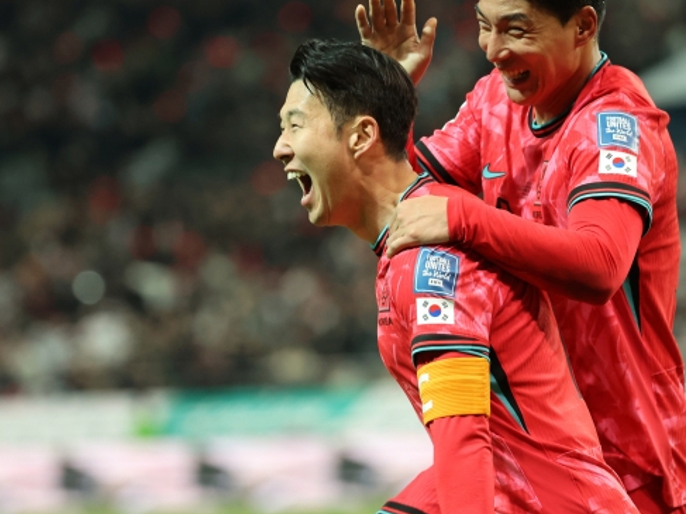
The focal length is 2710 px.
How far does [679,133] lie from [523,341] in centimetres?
2670

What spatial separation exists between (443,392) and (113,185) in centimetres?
2767

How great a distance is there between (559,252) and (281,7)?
30.0 metres

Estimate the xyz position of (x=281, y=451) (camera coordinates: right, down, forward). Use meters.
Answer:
(-0.57, 1.77, 24.78)

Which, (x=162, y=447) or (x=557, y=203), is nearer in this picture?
(x=557, y=203)

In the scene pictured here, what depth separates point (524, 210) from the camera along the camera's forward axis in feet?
24.3

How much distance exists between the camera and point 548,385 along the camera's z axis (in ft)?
20.3

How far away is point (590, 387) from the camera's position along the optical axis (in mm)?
7155

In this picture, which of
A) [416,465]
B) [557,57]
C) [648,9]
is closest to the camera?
[557,57]

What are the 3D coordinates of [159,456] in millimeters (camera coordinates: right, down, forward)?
(-1689, 1845, 25052)

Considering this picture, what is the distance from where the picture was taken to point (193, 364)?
25016mm

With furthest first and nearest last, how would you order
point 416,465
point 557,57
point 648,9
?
1. point 648,9
2. point 416,465
3. point 557,57

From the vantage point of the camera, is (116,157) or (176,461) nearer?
(176,461)

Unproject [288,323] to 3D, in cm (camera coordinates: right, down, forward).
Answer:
(-55, 66, 2709)

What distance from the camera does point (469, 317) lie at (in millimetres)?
5978

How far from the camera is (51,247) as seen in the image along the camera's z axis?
100ft

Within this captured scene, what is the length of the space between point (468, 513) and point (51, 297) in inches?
927

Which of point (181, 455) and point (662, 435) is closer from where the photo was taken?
point (662, 435)

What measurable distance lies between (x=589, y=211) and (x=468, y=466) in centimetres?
93

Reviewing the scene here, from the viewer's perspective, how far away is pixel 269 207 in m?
31.0

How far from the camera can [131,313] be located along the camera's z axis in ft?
92.8

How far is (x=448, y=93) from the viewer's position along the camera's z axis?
105 ft

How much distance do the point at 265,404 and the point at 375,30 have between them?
16.2m
